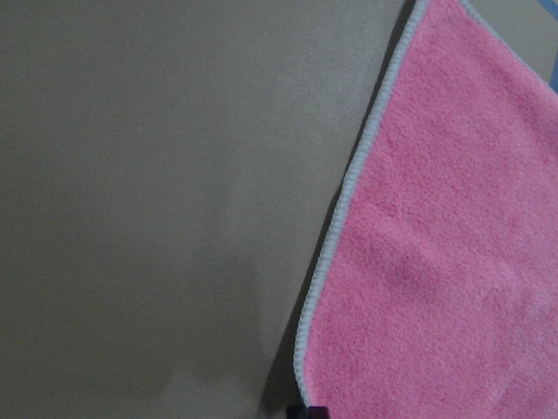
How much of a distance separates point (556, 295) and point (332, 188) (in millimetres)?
162

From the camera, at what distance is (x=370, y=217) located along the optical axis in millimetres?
187

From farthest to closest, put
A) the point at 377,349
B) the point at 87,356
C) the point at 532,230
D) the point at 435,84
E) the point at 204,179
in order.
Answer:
the point at 532,230 > the point at 435,84 > the point at 377,349 > the point at 204,179 > the point at 87,356

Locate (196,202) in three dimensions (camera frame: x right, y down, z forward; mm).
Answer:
(-32, -4, 159)

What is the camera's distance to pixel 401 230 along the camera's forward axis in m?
0.193

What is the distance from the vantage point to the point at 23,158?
0.136 m

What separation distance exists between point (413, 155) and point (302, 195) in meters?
0.064

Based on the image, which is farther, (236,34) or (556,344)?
(556,344)

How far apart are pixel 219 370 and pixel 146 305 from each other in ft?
0.127

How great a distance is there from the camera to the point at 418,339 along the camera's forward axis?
7.59 inches

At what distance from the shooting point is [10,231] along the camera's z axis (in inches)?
5.23

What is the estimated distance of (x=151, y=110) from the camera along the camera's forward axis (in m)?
0.154

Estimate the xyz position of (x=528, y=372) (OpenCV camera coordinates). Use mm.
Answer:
(141, 91, 226)

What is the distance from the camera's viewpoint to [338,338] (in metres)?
0.176

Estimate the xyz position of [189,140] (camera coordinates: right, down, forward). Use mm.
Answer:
(-35, -28, 159)

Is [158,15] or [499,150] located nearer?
[158,15]

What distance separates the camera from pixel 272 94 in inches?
6.91

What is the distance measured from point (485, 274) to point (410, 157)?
0.075 meters

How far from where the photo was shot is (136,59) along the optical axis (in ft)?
0.501

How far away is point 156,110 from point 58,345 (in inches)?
3.55

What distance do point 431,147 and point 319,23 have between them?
0.271 ft

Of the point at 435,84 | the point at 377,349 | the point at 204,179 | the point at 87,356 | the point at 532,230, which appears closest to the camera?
the point at 87,356

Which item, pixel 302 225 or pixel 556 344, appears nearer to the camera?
pixel 302 225
